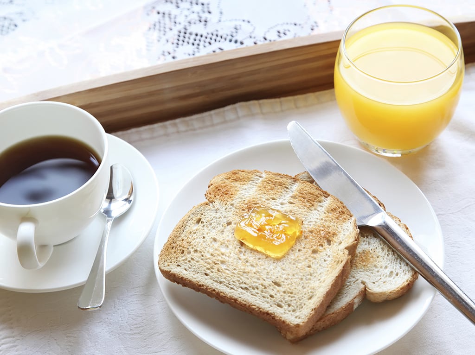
**Estimate the camera's range to the slice of toast at 255,269.
(a) 2.13 m (b) 0.51 m (c) 0.83 m (d) 1.33 m**
b

**depth from camera for the orange jam dollop
(a) 1.07 m (b) 0.53 m (c) 0.26 m (d) 2.19 m**
b

**What's the camera's distance to the silver teaspoon?
(a) 0.24 m (b) 0.36 m (c) 0.85 m (d) 0.56 m**
d

**What is the depth value of the glass rim at 408,6?
(a) 0.59 m (b) 1.08 m (c) 1.97 m (d) 0.33 m**
a

**depth from camera for the spoon handle at 96,275
(a) 1.89 m (b) 0.99 m (c) 0.52 m (d) 0.27 m**
c

**What is the distance between the camera and the drinking glass at 398,77?
(a) 0.57 m (b) 1.69 m (c) 0.98 m (d) 2.91 m**
a

**Tell me the distance between the camera and the spot at pixel 312,230.
(a) 0.15 m (b) 0.28 m (c) 0.53 m**
c

